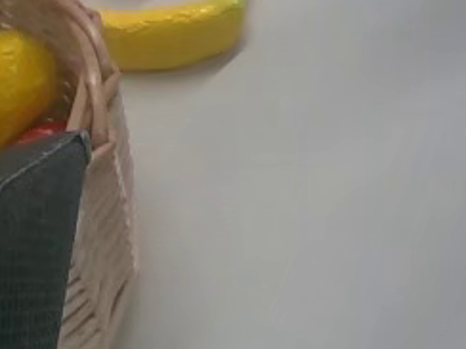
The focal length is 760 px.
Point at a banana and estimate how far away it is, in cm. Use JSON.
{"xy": [178, 35], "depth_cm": 38.2}
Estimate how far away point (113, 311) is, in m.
0.261
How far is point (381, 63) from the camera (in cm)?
40.7
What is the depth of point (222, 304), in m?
0.295
